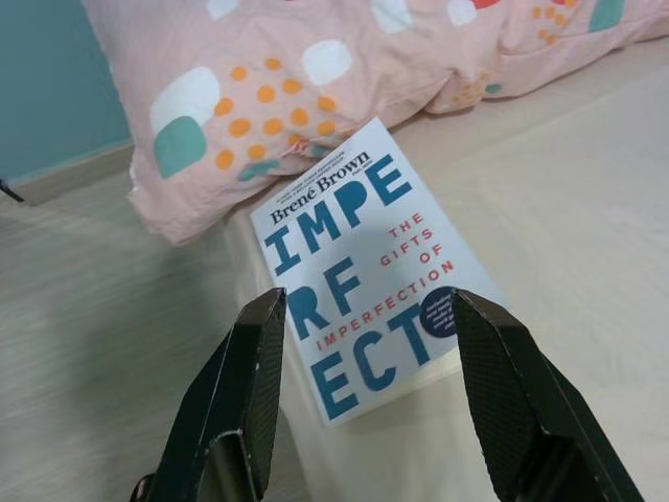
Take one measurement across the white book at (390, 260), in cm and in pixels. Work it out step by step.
True size ≈ 14.4 cm
Edges: (290, 331), (448, 220)
Size in the image = √((448 − 290)² + (331 − 220)²) = 193 px
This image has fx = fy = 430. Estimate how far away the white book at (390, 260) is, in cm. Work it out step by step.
Distance = focal length × true size / size in the image = 430 × 14.4 / 193 = 32.1 cm
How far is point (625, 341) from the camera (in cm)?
30.4
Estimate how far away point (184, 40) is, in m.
0.348
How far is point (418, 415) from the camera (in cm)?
29.0
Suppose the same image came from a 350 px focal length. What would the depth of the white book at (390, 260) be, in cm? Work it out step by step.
Distance = focal length × true size / size in the image = 350 × 14.4 / 193 = 26.1 cm
